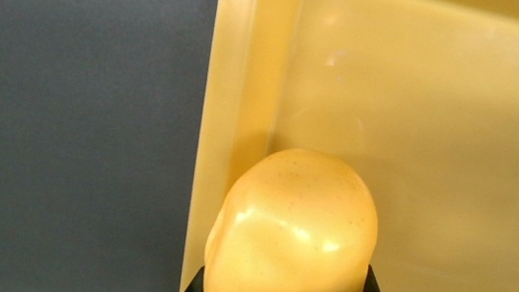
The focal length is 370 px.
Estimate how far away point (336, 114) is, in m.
0.168
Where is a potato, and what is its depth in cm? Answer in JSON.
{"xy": [293, 260], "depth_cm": 12.0}
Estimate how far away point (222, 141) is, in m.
0.151
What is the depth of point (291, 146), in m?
0.175
